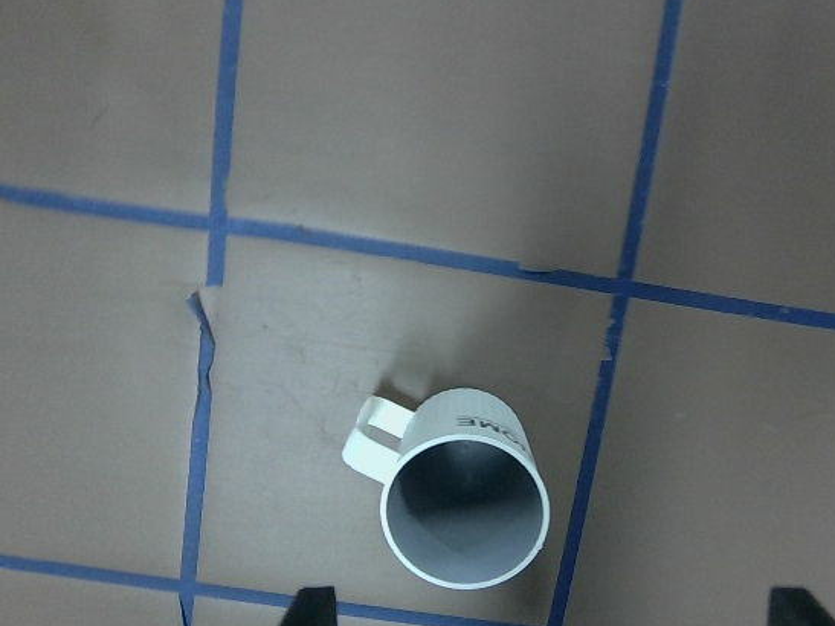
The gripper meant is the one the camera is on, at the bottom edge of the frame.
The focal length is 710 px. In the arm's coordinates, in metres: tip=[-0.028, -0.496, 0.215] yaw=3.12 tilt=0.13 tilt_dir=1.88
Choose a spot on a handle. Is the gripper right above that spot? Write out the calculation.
Handle: pixel (371, 455)
Spot straight below the gripper: (499, 359)
Error right in the picture ≈ -0.071 m
Error up in the picture ≈ -0.051 m
Picture right, in the arm's axes = (cos(yaw), sin(yaw)) = (cos(3.12), sin(3.12)) = (-1.000, 0.022)
Picture up, in the arm's axes = (-sin(yaw), cos(yaw)) = (-0.022, -1.000)
Move = error right · picture right + error up · picture up = -0.071 · (-1.000, 0.022) + (-0.051) · (-0.022, -1.000) = (0.072, 0.049) m
New position = tip + move = (-0.028, -0.496) + (0.072, 0.049) = (0.044, -0.447) m
Distance to move = √(0.072² + 0.049²) = 0.087 m
Lined up (within 0.02 m)? 0.087 ≥ 0.02, so no
